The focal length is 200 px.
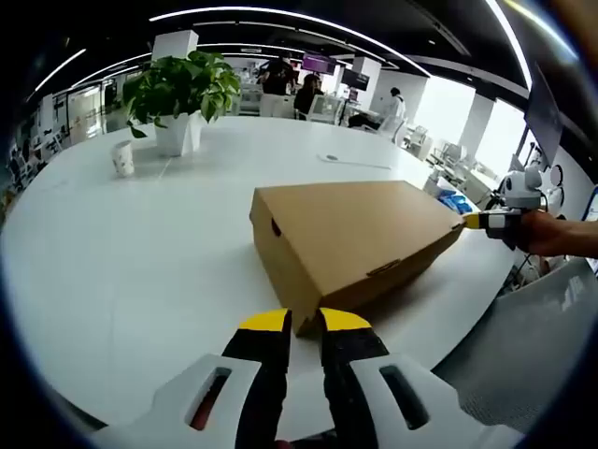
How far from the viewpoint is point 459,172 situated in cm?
278.9

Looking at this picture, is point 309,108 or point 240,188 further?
point 309,108

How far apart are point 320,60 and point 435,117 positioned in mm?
3486

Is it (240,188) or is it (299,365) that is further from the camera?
(240,188)

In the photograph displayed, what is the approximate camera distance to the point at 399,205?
0.247 metres

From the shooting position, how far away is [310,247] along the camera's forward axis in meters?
0.155

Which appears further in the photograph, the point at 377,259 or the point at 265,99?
the point at 265,99

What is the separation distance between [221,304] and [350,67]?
7.501 metres

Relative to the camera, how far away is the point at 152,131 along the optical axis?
62.0 cm

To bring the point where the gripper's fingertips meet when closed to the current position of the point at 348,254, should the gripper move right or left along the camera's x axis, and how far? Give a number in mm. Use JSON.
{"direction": "right", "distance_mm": 37}

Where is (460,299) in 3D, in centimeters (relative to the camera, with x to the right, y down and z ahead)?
(28.1, 14.0, 25.8)

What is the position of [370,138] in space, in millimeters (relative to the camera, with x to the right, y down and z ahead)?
(383, -500, 1058)

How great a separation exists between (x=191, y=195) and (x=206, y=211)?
0.065m

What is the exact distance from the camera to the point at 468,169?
174.2cm

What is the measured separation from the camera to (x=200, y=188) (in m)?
0.358

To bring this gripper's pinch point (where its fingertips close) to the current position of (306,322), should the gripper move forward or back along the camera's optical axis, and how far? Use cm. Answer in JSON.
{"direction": "forward", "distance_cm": 3.2}

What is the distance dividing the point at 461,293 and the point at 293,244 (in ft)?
1.129

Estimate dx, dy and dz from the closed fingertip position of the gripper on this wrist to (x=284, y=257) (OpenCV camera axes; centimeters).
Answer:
(-1.6, -2.0, 4.7)

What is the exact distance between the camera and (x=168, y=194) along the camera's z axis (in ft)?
1.065

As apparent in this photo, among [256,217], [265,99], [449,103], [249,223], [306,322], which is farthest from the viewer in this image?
[449,103]

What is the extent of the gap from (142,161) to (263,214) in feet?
1.653

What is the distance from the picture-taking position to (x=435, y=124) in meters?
3.930

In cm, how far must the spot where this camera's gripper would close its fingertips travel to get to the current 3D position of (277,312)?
2.7

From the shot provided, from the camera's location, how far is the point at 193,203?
0.319 meters

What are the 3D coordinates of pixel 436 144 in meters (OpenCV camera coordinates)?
(3.406, -2.044, 4.031)

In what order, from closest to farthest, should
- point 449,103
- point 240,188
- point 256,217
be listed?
point 256,217 → point 240,188 → point 449,103

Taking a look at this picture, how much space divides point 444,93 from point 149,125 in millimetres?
6138
